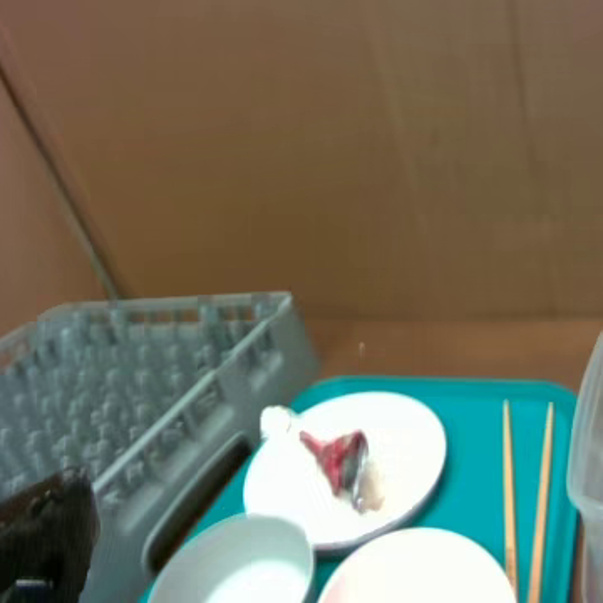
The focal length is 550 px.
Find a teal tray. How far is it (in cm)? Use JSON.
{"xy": [464, 508], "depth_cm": 42.3}
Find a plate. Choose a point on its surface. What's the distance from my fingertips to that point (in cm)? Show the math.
Where the fingertips would meet: pixel (352, 498), depth ≈ 9.5 cm
Plate: pixel (422, 563), depth ≈ 35.1 cm
Ahead = object depth - fingertip depth = 35.1 - 9.5 = 25.6 cm
Right of the fingertips ≈ 4.5 cm
Down from the fingertips ≈ 13.7 cm
Distance = sqrt(ahead^2 + right^2 + down^2) = sqrt(25.6^2 + 4.5^2 + 13.7^2) = 29.4 cm
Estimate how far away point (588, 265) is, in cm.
59.1
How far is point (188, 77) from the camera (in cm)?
70.5
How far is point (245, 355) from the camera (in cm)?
57.1
